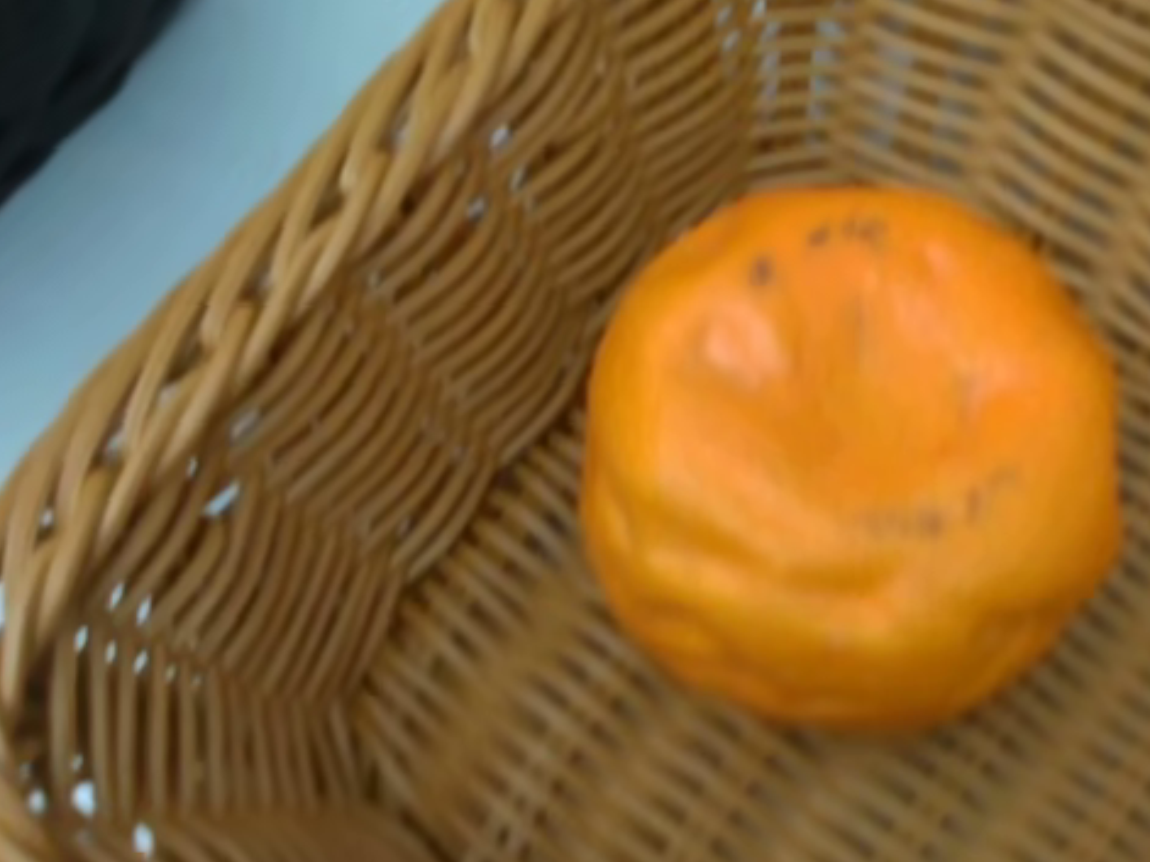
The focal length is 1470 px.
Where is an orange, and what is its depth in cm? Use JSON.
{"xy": [853, 457], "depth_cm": 16.9}
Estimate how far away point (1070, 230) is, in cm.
23.0
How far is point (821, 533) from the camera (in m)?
0.168
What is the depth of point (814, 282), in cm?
17.4
